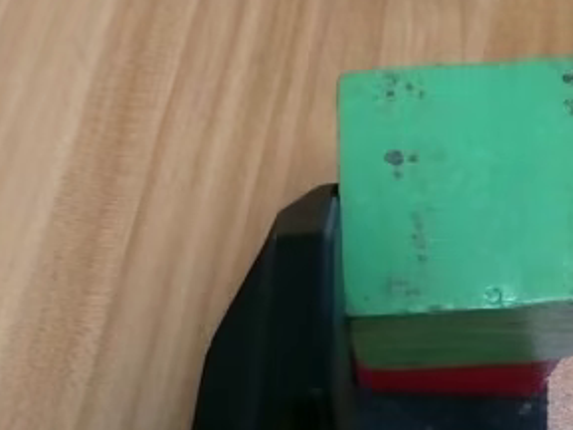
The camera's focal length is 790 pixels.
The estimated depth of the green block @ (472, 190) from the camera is 109 mm.
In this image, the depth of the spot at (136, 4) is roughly 237 mm.
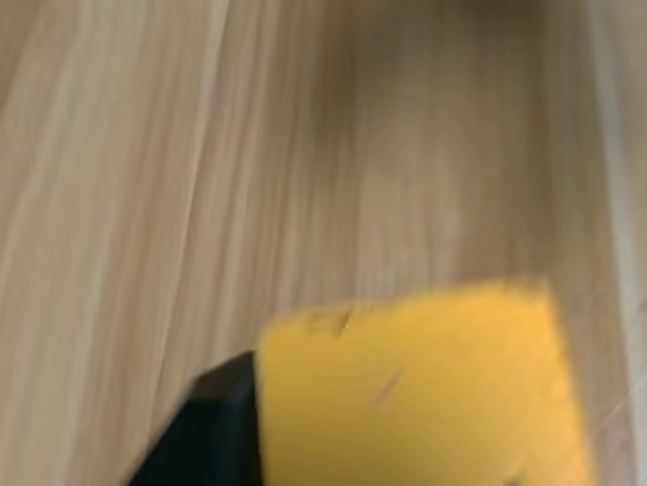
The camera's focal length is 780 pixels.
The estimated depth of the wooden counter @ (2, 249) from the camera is 265 mm.
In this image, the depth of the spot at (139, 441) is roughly 222 mm.
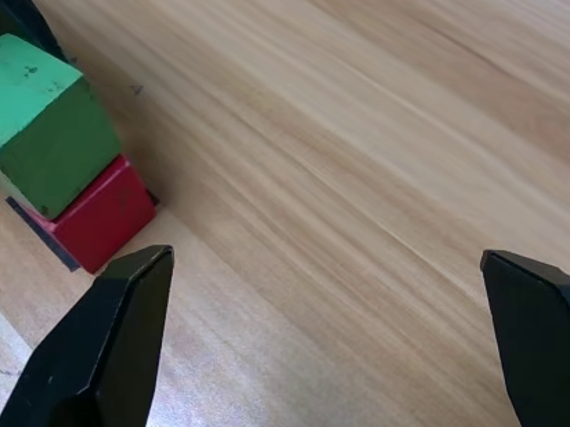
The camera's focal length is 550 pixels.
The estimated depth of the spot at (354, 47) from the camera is 280 mm.
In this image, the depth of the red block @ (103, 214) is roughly 211 mm.
